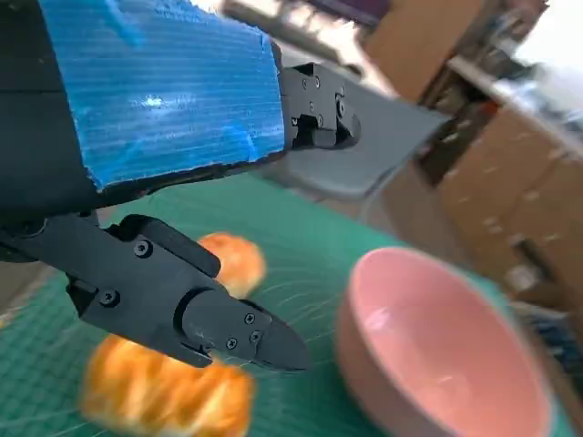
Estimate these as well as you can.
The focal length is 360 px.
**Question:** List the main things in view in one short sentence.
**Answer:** A black gripper with blue tape, a pink bowl and two golden-brown bread-like items on a green surface are in view.

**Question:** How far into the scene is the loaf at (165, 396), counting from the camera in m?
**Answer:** About 0.22 m

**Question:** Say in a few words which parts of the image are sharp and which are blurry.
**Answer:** Gripper sharp, surroundings blurry.

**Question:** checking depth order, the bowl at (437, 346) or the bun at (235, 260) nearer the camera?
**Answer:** The bun

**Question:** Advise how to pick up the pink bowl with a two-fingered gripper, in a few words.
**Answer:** Pinch its rim gently.

